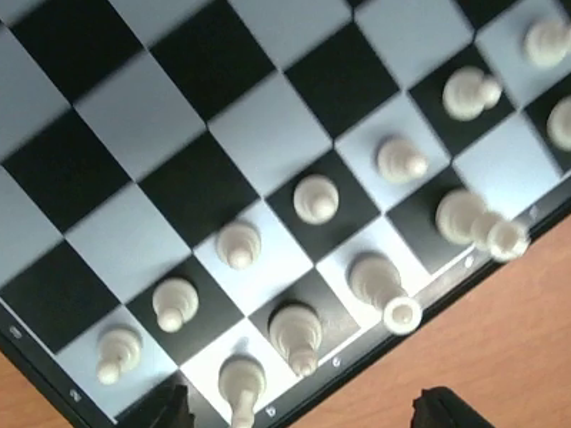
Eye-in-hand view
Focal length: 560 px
1. How far is it from point <293, 83> over to point <187, 294>? (in cm)
approx. 8.2 centimetres
2. In the actual world, point <119, 221> is how far from point <524, 404>? (in cm)
approx. 18.8 centimetres
3. please estimate depth for point <280, 60>
(in cm)
approx. 19.1 centimetres
